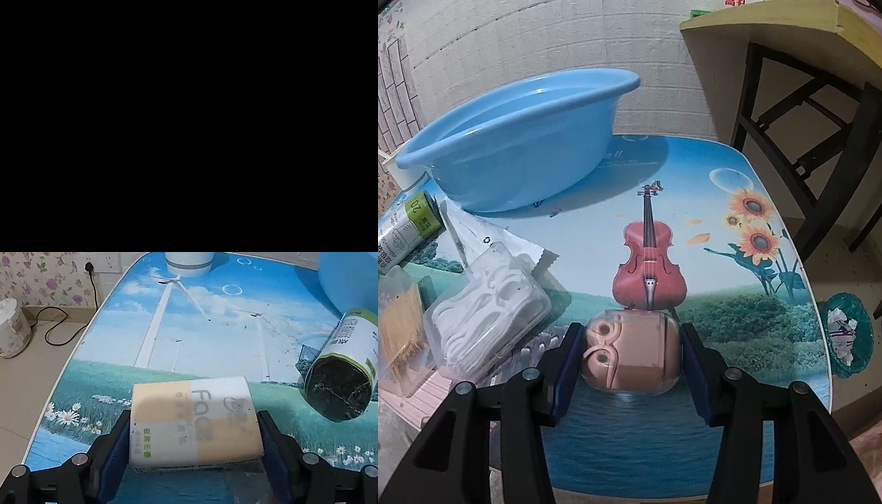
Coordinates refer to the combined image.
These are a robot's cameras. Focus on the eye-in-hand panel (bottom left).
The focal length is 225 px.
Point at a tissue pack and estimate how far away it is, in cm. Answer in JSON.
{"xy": [193, 422], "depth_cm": 9.7}
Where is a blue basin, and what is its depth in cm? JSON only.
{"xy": [375, 274], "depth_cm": 13.6}
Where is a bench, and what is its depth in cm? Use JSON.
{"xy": [161, 335], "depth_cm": 17.3}
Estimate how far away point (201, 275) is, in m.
0.239
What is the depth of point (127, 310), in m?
0.193
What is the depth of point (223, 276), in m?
0.243
